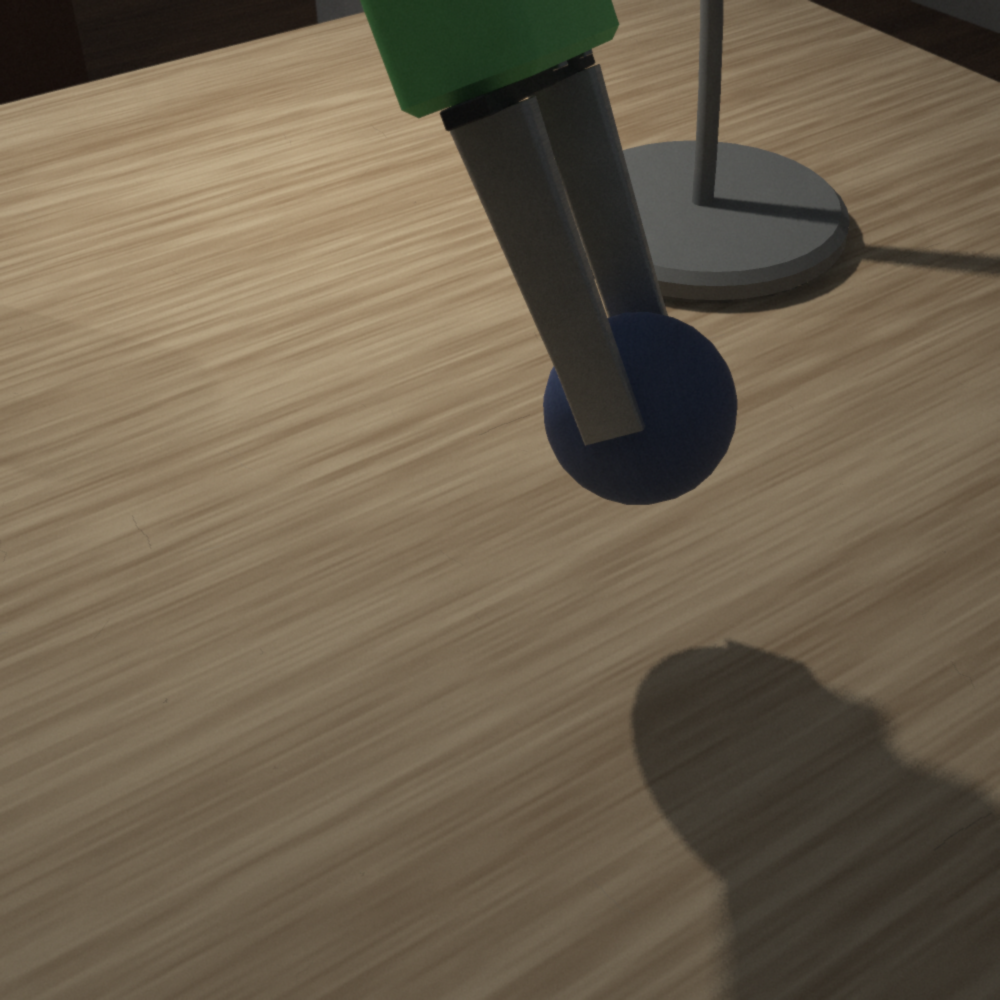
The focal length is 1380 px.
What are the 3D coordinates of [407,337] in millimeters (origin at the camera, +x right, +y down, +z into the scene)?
(-45, -79, 670)

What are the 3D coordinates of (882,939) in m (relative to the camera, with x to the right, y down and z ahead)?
(0.115, 0.132, 0.417)

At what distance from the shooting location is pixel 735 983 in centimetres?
40.7

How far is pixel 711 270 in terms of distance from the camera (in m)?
0.679

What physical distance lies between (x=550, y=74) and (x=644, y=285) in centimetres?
8.6

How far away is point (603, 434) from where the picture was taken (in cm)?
44.6

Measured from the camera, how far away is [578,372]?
1.438ft

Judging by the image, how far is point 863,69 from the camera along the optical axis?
0.902m

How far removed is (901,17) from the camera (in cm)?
271.5

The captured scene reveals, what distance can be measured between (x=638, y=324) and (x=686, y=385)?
0.091ft

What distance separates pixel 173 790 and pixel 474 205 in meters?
0.413

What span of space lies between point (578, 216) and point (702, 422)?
9.6 centimetres

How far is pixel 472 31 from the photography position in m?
0.388

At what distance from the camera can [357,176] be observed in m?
0.798

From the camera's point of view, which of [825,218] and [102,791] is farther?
[825,218]

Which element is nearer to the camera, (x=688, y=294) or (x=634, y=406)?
(x=634, y=406)

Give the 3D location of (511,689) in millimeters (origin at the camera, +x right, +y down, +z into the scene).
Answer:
(4, 68, 496)

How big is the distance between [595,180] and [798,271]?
0.227 metres

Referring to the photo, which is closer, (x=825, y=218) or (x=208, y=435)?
(x=208, y=435)

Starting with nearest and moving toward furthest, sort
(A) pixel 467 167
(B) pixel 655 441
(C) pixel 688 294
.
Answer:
(A) pixel 467 167 < (B) pixel 655 441 < (C) pixel 688 294

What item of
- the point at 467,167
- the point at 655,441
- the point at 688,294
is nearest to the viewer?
the point at 467,167

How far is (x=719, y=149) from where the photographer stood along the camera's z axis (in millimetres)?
778

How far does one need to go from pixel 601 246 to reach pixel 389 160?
1.145 feet
